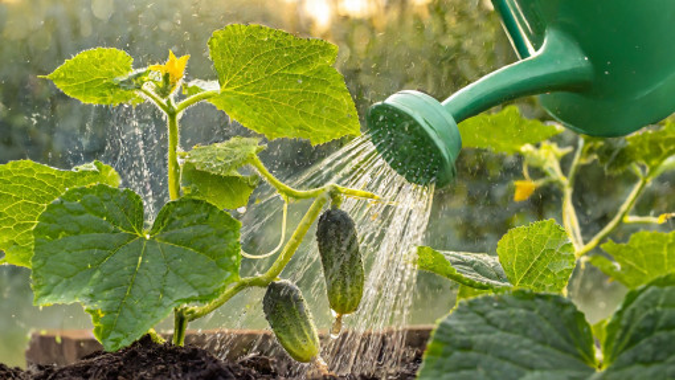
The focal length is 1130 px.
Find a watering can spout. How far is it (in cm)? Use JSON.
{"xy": [436, 123], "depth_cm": 89.1}
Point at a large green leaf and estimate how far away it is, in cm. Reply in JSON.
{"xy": [130, 257], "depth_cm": 92.4}
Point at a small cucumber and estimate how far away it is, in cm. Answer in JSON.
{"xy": [340, 261], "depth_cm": 96.3}
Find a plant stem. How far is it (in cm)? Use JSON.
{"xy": [274, 266], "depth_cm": 100.0}
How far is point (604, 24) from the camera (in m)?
0.996
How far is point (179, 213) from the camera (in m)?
0.946
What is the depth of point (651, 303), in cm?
74.8
